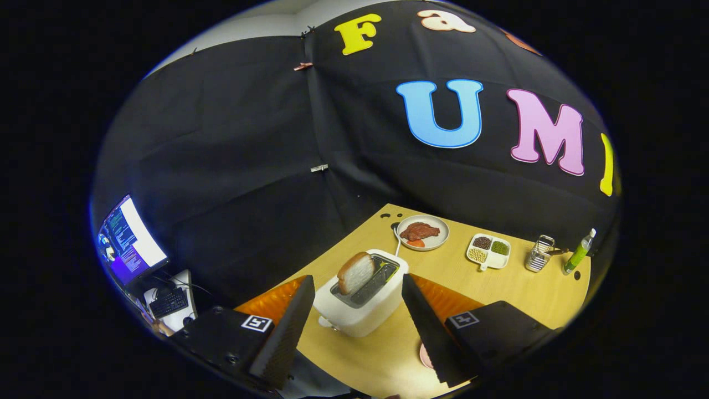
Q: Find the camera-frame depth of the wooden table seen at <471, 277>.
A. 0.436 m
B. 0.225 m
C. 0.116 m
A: A
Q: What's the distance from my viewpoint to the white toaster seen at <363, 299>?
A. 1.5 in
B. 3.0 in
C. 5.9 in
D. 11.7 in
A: D
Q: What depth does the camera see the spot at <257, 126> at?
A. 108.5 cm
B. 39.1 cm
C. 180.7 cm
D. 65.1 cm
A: D
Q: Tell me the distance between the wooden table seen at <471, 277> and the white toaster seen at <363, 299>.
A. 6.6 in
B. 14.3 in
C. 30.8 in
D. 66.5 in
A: B
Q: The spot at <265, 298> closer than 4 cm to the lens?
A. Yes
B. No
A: B
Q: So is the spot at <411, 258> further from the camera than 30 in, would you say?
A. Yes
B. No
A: B
